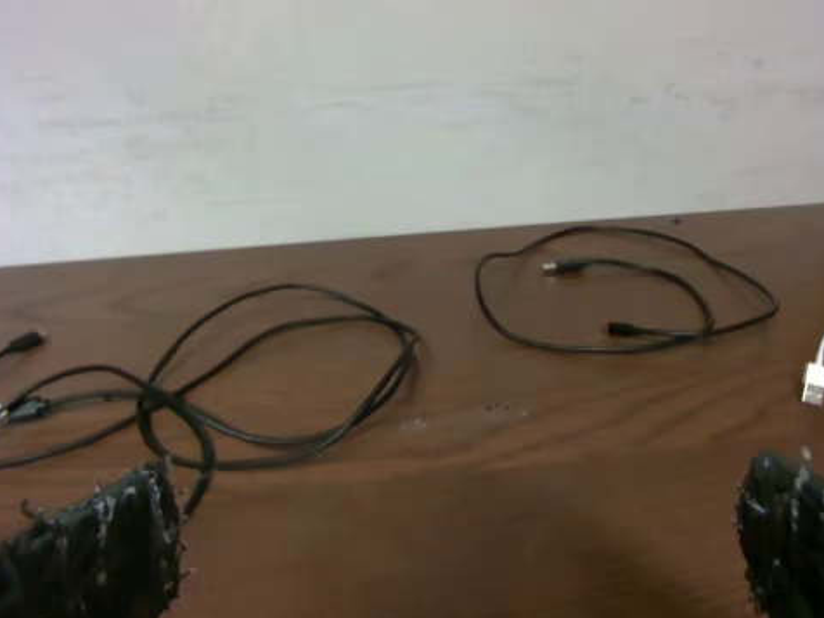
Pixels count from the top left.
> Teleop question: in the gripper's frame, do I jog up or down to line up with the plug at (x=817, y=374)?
Down.
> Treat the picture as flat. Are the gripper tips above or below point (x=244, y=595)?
Above.
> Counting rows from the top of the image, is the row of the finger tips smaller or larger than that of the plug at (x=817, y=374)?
Larger.
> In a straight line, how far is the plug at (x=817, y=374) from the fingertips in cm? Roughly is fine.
36 centimetres.
